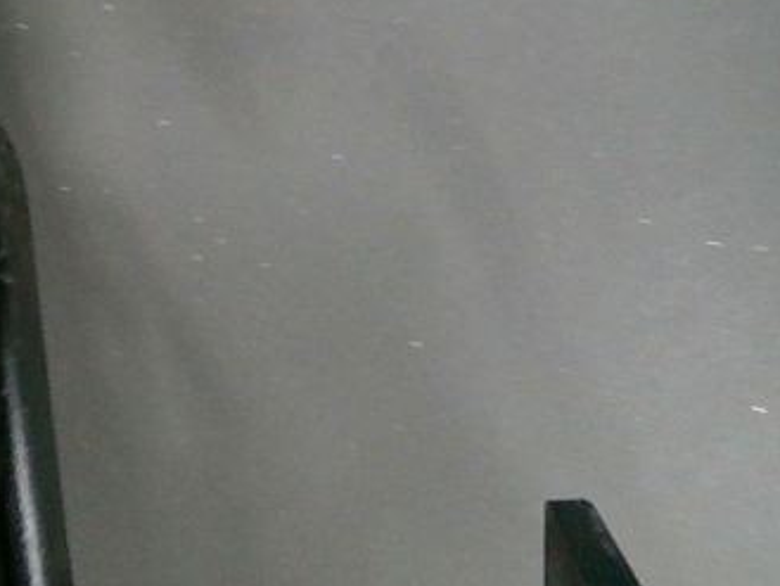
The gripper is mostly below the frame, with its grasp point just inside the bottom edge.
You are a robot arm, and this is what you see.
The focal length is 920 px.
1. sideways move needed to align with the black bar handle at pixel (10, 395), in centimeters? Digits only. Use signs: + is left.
3.9
